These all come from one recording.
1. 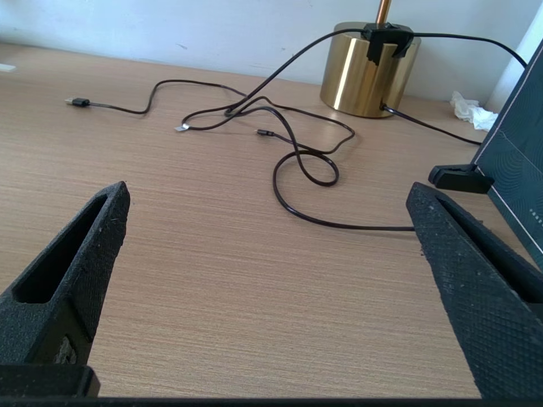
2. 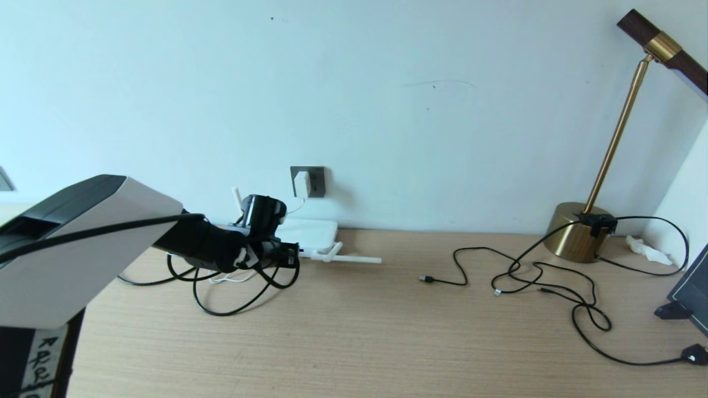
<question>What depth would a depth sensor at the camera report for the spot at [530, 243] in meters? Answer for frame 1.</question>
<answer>In camera coordinates, the spot at [530, 243] has a depth of 0.357 meters.</answer>
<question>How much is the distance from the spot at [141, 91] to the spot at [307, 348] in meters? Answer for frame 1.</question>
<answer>Measured point to point, the spot at [141, 91] and the spot at [307, 348] are 0.426 meters apart.</answer>
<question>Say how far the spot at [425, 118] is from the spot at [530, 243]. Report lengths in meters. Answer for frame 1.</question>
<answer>The 3D distance between the spot at [425, 118] and the spot at [530, 243] comes to 0.263 meters.</answer>
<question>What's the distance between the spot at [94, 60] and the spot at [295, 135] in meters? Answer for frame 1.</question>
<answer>In the real scene, the spot at [94, 60] and the spot at [295, 135] are separated by 0.371 meters, point to point.</answer>
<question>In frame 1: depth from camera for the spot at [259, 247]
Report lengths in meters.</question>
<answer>From where the picture was taken, the spot at [259, 247] is about 0.305 meters away.</answer>
